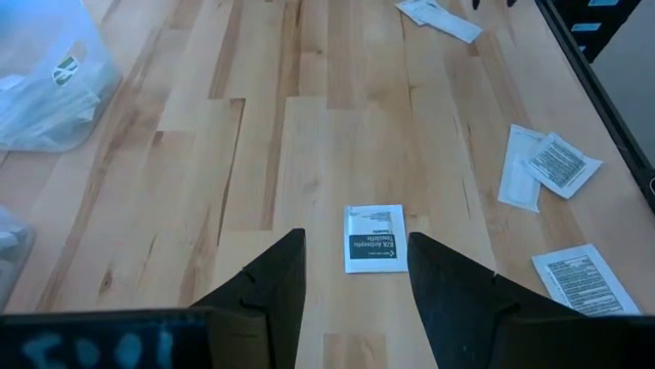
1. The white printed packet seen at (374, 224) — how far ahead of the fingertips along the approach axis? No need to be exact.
Looks like 15 cm.
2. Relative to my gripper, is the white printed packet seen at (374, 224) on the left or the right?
Confirmed: right.
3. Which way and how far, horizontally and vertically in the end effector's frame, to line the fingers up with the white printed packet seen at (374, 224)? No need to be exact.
It's 3 cm to the right and 7 cm down.
